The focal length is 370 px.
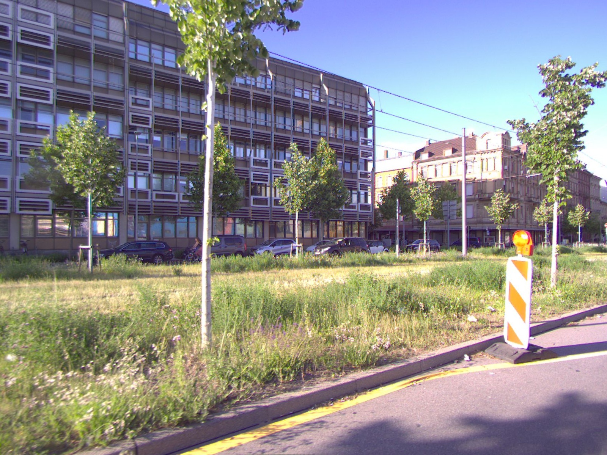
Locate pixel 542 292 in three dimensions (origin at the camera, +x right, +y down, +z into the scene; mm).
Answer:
(5175, 1367, 8332)

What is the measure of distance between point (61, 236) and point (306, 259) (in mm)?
22102

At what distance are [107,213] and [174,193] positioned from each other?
20.9 feet

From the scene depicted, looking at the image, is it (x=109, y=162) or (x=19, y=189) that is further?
(x=19, y=189)

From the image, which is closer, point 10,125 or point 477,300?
point 477,300

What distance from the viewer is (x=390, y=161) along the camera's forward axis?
264 feet

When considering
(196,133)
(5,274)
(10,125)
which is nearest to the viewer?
(196,133)

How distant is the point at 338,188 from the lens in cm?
3560

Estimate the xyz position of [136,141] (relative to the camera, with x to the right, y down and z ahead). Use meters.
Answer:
(-15.17, -7.53, 33.38)

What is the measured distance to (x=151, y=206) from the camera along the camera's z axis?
34021 millimetres

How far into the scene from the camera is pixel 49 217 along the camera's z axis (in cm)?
2852

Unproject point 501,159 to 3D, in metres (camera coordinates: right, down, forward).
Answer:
(34.14, -11.24, 66.34)

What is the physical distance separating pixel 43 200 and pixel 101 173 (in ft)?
55.8

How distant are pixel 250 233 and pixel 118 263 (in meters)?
26.6

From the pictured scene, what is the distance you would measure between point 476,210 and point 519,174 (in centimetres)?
1335

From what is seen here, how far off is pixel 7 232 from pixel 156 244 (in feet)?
42.6

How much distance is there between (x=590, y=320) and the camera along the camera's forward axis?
6.61m

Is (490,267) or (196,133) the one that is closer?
(196,133)

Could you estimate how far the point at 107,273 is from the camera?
37.9ft

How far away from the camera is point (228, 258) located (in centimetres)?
1498

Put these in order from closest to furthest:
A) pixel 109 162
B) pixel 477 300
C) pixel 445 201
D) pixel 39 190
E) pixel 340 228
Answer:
pixel 477 300
pixel 109 162
pixel 39 190
pixel 445 201
pixel 340 228

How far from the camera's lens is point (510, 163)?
69.4 metres

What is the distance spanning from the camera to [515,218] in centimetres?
6970
